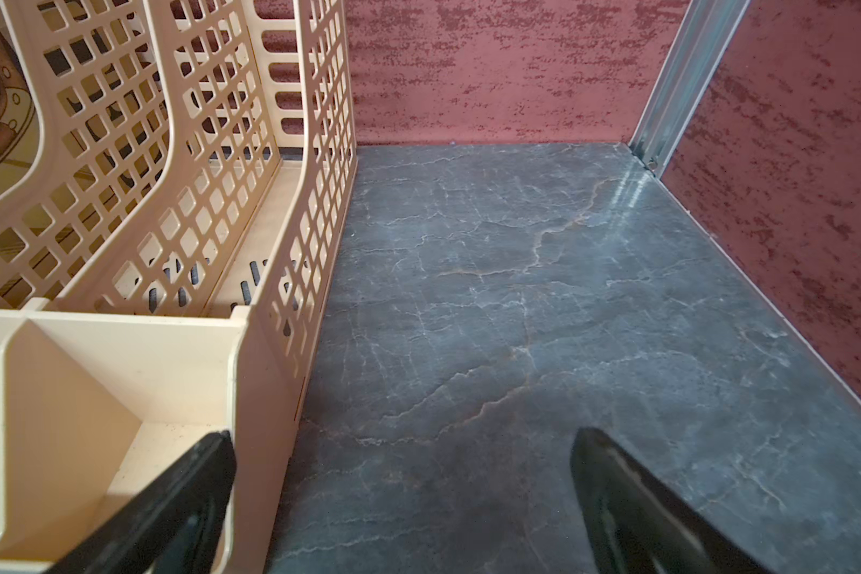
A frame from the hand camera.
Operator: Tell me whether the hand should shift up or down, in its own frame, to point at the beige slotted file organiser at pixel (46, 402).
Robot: Down.
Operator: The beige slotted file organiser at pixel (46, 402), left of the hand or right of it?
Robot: left
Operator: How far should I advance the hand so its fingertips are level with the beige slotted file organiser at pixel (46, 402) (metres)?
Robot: Approximately 0.040 metres.
